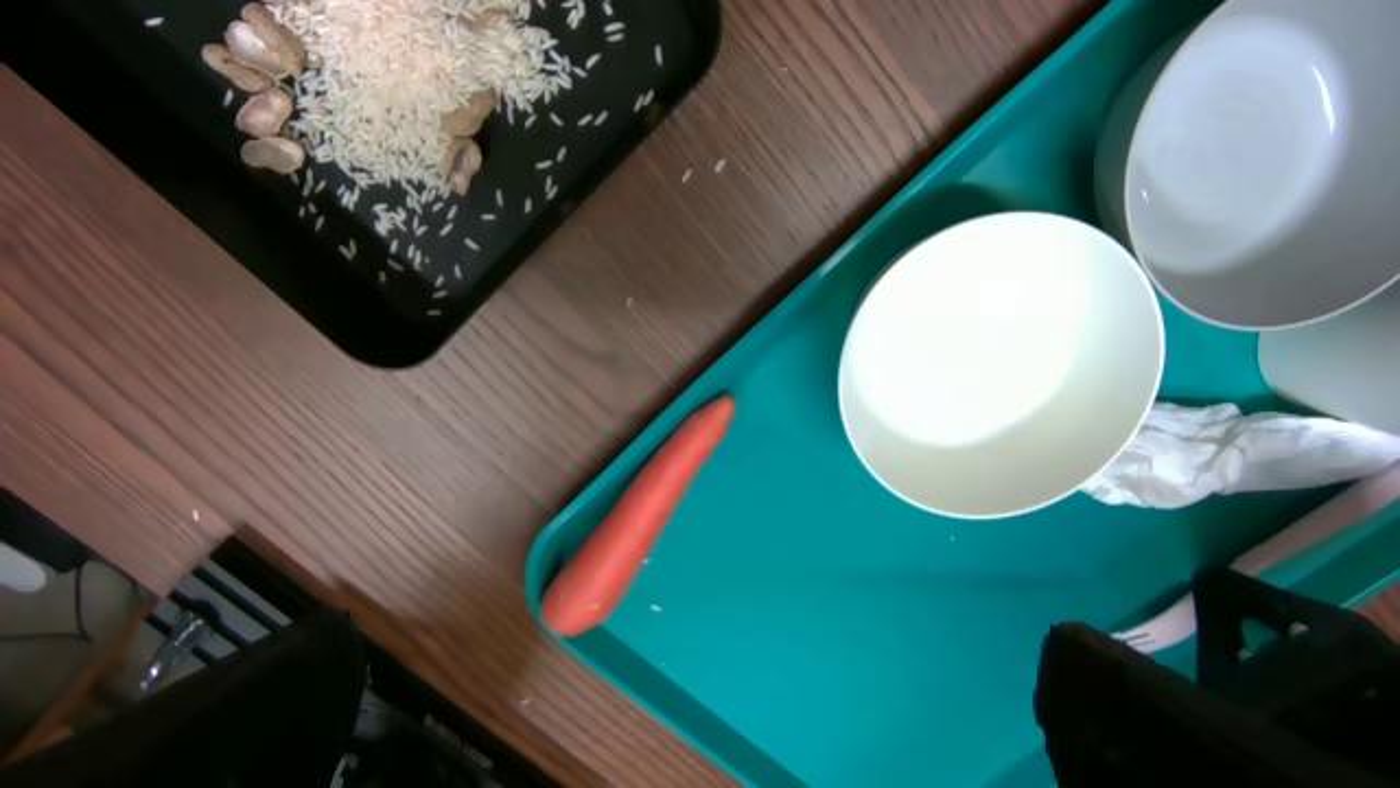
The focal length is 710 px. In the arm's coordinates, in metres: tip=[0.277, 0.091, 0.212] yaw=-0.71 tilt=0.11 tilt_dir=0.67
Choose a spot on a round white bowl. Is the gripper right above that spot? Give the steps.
Round white bowl: pixel (1247, 182)
Spot straight below the gripper: (692, 297)
Offset right in the picture ≈ 0.220 m
Offset up in the picture ≈ 0.049 m
Picture right, in the arm's axes = (cos(yaw), sin(yaw)) = (cos(-0.71), sin(-0.71)) = (0.758, -0.652)
Picture up, in the arm's axes = (-sin(yaw), cos(yaw)) = (0.652, 0.758)
Move = offset right × picture right + offset up × picture up = 0.220 × (0.758, -0.652) + 0.049 × (0.652, 0.758) = (0.199, -0.106) m
New position = tip + move = (0.277, 0.091) + (0.199, -0.106) = (0.476, -0.015) m
Length of the move = √(0.199² + (-0.106)²) = 0.225 m
Lined up (within 0.02 m)? 0.225 ≥ 0.02, so no
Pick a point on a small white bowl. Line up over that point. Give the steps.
Small white bowl: pixel (1002, 351)
Spot straight below the gripper: (692, 297)
Offset right in the picture ≈ 0.131 m
Offset up in the picture ≈ -0.019 m
Picture right, in the arm's axes = (cos(yaw), sin(yaw)) = (cos(-0.71), sin(-0.71)) = (0.758, -0.652)
Picture up, in the arm's axes = (-sin(yaw), cos(yaw)) = (0.652, 0.758)
Move = offset right × picture right + offset up × picture up = 0.131 × (0.758, -0.652) + (-0.019) × (0.652, 0.758) = (0.087, -0.100) m
New position = tip + move = (0.277, 0.091) + (0.087, -0.100) = (0.364, -0.009) m
Length of the move = √(0.087² + (-0.100)²) = 0.133 m
Already lined up (within 0.02 m)? 0.133 ≥ 0.02, so no
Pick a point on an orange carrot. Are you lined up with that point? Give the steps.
Orange carrot: pixel (591, 583)
Spot straight below the gripper: (692, 297)
Offset right in the picture ≈ -0.045 m
Offset up in the picture ≈ -0.121 m
Picture right, in the arm's axes = (cos(yaw), sin(yaw)) = (cos(-0.71), sin(-0.71)) = (0.758, -0.652)
Picture up, in the arm's axes = (-sin(yaw), cos(yaw)) = (0.652, 0.758)
Move = offset right × picture right + offset up × picture up = -0.045 × (0.758, -0.652) + (-0.121) × (0.652, 0.758) = (-0.113, -0.062) m
New position = tip + move = (0.277, 0.091) + (-0.113, -0.062) = (0.164, 0.029) m
Length of the move = √((-0.113)² + (-0.062)²) = 0.129 m
Lined up (within 0.02 m)? 0.129 ≥ 0.02, so no
